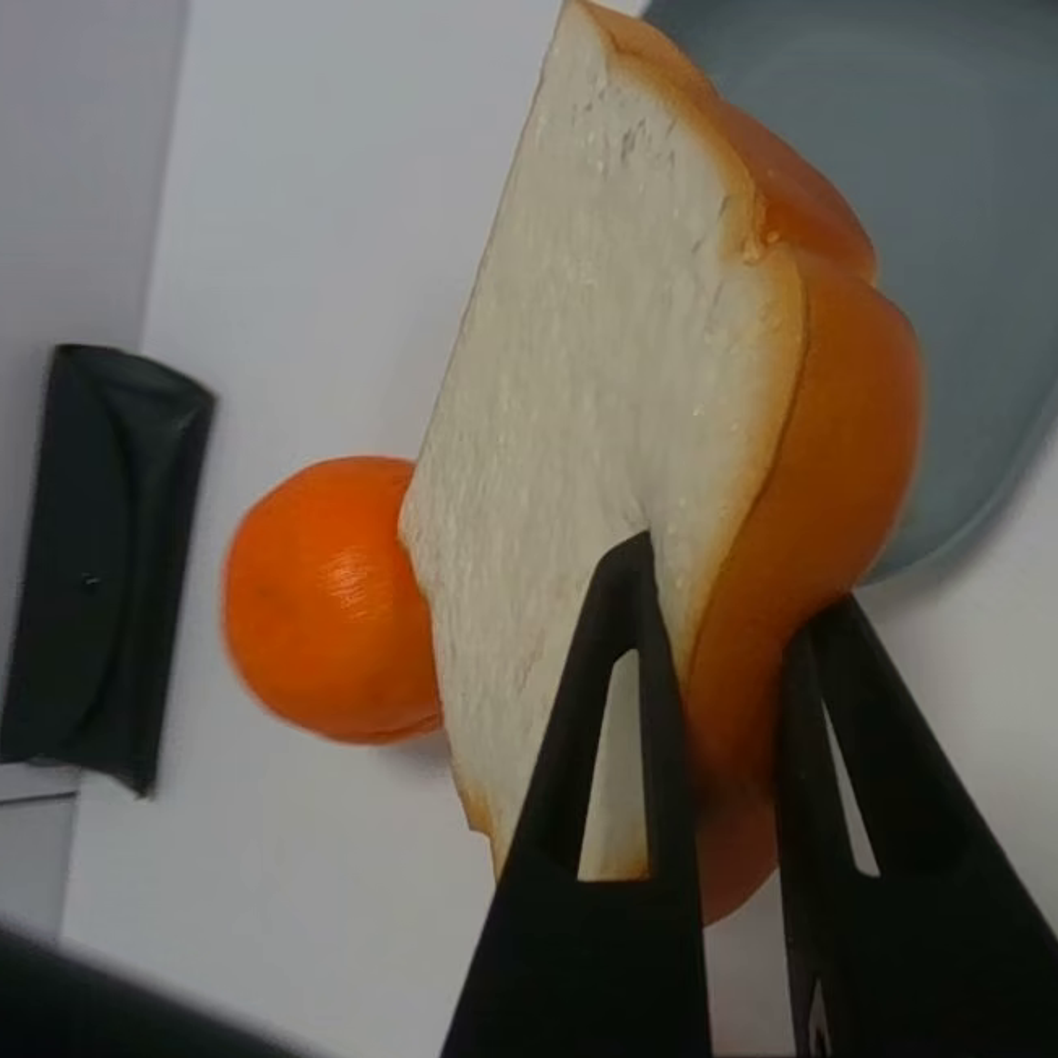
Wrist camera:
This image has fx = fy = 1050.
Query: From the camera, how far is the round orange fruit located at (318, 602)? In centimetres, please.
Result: Roughly 24.0 cm from the viewpoint.
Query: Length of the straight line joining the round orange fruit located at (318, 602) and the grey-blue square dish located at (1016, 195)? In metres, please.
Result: I get 0.174 m.
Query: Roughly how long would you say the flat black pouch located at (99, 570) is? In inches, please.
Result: Looks like 6.6 in.
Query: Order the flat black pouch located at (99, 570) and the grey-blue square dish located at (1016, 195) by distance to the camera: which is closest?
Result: Closer: the grey-blue square dish
